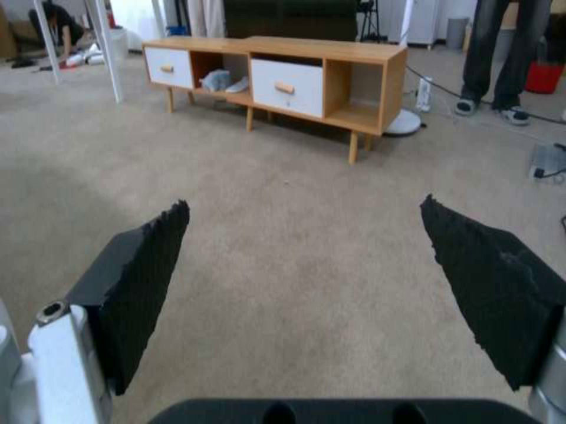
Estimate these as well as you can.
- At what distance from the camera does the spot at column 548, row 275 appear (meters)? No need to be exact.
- Somewhere near 0.08 m.
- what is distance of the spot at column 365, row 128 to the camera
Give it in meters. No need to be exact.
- Looks like 1.35 m.
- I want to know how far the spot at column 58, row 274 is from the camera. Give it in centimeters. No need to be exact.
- About 99 cm.
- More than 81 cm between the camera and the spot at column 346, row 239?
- Yes.
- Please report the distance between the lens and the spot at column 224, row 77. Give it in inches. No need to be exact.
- Its depth is about 75 in.
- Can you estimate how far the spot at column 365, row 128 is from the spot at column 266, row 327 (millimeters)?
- Somewhere around 881 mm.
